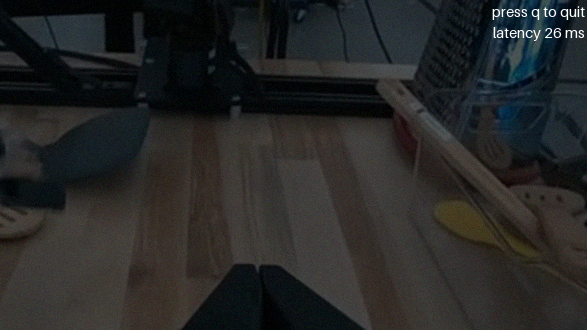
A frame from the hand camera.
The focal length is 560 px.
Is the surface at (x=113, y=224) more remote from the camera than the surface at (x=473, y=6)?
no
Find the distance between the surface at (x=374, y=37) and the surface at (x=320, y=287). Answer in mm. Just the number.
3265
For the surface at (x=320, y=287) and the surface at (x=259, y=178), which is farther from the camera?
surface at (x=259, y=178)
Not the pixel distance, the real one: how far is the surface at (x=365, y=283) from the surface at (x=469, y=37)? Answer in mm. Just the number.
254
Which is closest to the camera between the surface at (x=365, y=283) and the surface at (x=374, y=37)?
surface at (x=365, y=283)
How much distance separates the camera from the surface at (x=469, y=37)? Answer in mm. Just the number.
549
